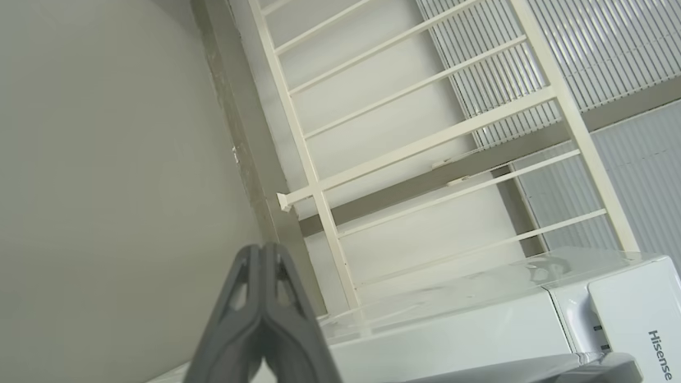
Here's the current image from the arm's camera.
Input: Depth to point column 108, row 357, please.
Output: Around 64.6 centimeters.
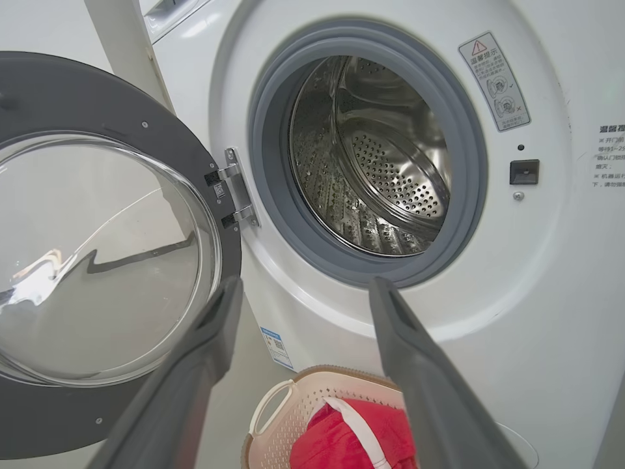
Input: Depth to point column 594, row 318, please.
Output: Around 28.7 centimeters.
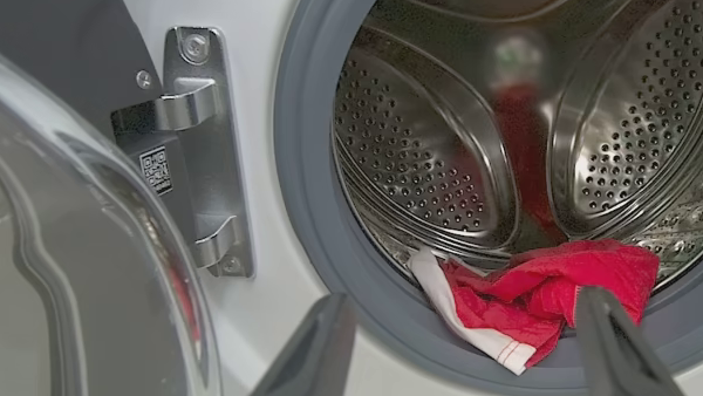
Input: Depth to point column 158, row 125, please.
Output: Around 28.3 centimeters.
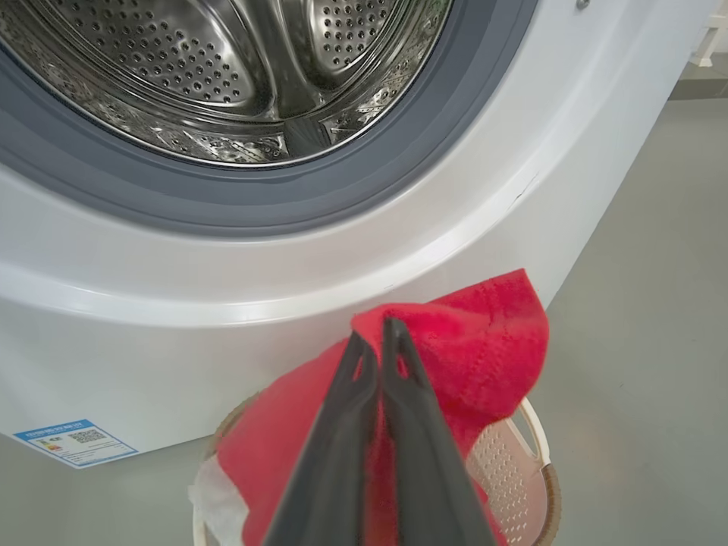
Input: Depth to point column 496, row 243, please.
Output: Around 32.6 centimeters.
